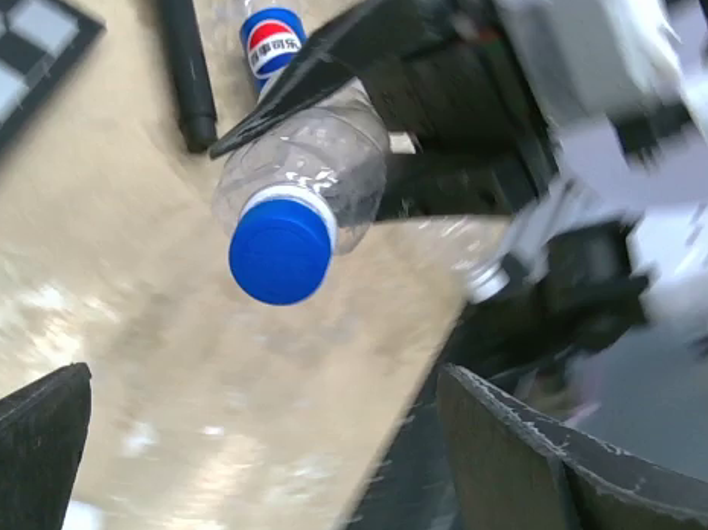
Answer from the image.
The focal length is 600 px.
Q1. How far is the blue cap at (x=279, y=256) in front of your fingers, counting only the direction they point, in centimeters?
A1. The blue cap at (x=279, y=256) is 3.6cm ahead.

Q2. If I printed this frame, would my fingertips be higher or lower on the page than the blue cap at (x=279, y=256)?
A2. In the frame, the fingertips appear lower than the blue cap at (x=279, y=256).

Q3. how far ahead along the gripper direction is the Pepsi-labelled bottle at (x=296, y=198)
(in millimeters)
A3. It's 57mm.

